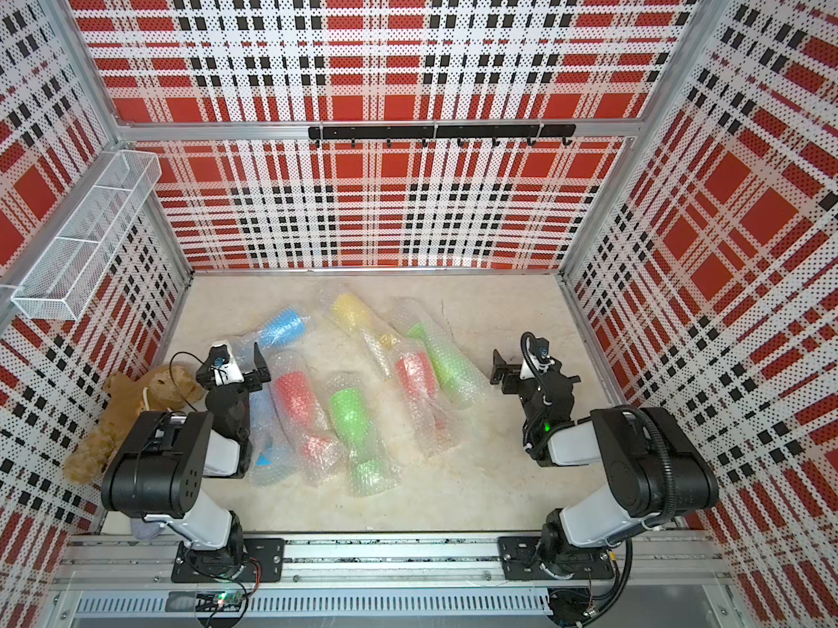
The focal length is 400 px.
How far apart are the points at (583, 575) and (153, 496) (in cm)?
74.5
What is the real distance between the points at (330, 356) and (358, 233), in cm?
38.7
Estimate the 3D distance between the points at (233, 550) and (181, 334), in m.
0.623
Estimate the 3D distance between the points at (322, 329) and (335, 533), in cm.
48.5
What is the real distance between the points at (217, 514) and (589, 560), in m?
0.627
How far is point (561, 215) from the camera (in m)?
1.130
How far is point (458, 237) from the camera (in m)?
1.217
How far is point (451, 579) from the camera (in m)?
0.740
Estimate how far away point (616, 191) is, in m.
1.012
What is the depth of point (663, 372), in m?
0.890
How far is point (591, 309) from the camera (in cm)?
115.7
